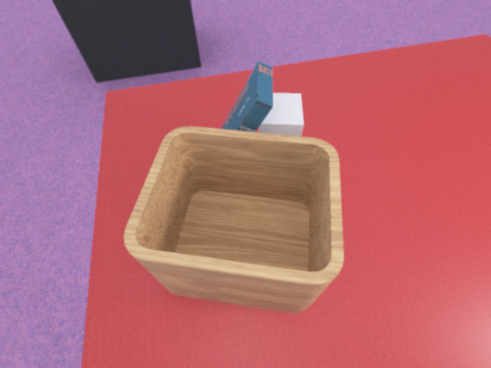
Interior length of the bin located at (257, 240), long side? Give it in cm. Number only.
15.1
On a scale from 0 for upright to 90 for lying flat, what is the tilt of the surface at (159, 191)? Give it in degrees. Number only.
0
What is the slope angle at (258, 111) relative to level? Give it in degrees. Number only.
90
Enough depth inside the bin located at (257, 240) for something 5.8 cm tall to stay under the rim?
Yep.
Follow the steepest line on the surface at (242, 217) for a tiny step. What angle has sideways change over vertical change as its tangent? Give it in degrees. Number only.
90
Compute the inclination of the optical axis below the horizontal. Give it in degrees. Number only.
56
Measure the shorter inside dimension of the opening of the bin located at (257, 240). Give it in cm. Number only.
12.2
